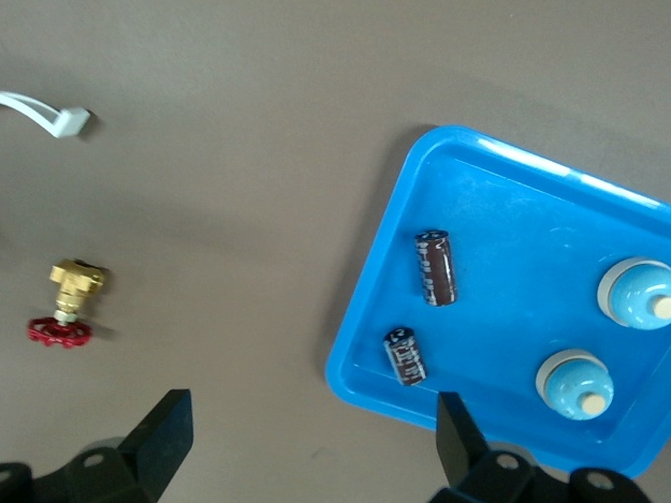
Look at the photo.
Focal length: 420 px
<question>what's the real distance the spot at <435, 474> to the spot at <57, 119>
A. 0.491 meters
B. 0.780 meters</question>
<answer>A</answer>
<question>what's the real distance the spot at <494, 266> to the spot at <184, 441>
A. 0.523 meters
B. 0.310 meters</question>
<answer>B</answer>
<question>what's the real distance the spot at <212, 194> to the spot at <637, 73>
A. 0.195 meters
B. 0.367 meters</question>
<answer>B</answer>
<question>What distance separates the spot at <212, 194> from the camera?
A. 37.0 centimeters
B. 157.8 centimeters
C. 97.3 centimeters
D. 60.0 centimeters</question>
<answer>A</answer>
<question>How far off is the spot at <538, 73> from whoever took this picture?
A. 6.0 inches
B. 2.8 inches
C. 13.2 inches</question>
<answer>C</answer>
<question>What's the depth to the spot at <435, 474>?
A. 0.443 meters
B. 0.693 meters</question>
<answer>A</answer>
